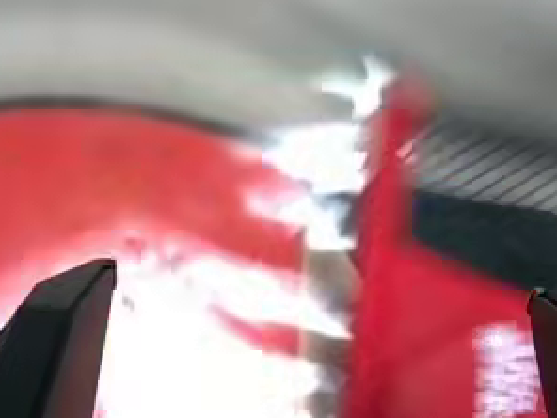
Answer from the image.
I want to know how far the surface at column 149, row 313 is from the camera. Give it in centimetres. Along the camera's viewing axis, the surface at column 149, row 313 is 22.4 centimetres out.
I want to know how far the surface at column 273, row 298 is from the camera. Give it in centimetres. Along the camera's viewing axis, the surface at column 273, row 298 is 23.4 centimetres out.
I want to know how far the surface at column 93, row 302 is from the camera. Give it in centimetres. Along the camera's viewing axis, the surface at column 93, row 302 is 11.0 centimetres out.
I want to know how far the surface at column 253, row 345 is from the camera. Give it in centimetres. Along the camera's viewing axis, the surface at column 253, row 345 is 22.3 centimetres out.
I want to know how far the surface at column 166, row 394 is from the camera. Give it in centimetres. Along the camera's viewing axis, the surface at column 166, row 394 is 21.0 centimetres out.
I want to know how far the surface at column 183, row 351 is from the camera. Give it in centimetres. Along the camera's viewing axis, the surface at column 183, row 351 is 21.8 centimetres out.
